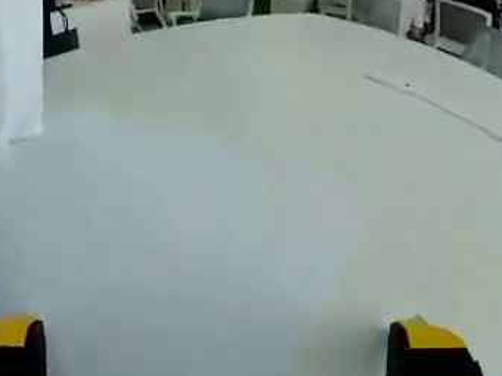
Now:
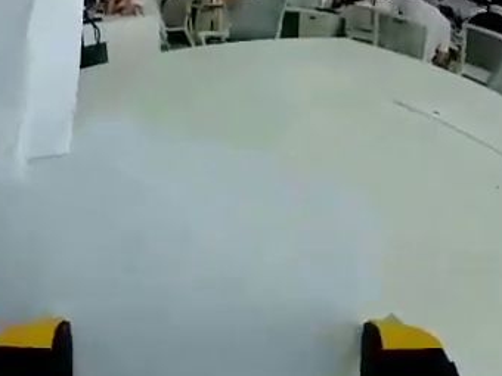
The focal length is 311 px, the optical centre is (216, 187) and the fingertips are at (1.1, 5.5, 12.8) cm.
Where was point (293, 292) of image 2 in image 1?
[271, 281]
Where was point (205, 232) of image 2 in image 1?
[178, 219]
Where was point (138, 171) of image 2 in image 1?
[109, 159]
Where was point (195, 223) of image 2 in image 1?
[167, 210]
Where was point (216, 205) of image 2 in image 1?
[187, 190]
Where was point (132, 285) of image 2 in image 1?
[106, 277]
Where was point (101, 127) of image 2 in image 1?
[73, 117]
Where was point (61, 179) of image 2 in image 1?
[34, 171]
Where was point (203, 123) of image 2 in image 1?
[172, 106]
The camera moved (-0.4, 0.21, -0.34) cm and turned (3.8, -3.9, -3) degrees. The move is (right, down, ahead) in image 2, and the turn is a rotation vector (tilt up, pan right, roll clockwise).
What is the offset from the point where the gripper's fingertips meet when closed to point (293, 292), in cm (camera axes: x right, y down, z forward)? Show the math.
Match in image 1: (271, 281)
Lens distortion: too large to triangulate
Estimated depth ≈ 13.5 cm
Right of the camera ≈ 3.5 cm
Down from the camera ≈ 4.9 cm
From the fingertips = (right, down, depth) − fingertips = (3.5, 4.9, 13.5) − (1.1, 5.5, 12.8) = (2.4, -0.6, 0.7) cm
Between the fingers? maybe
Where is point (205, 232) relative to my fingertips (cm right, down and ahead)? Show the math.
Match in image 1: (178, 219)
Lens distortion: small
Corrected for the turn = (178, 219) rotated by (-3.8, 3.9, 3) degrees = (197, 238)
Shift in x = 197 − 205 = -8 px, too small to triangulate
Estimated depth ≈ 17.0 cm
Right of the camera = (x − centre x) × depth / focal length = (205 − 216) × 17.0 / 311 = -0.6 cm
Down from the camera = (y − centre y) × depth / focal length = (232 − 187) × 17.0 / 311 = 2.5 cm
From the fingertips = (right, down, depth) − fingertips = (-0.6, 2.5, 17.0) − (1.1, 5.5, 12.8) = (-1.7, -3.0, 4.2) cm
Between the fingers? no
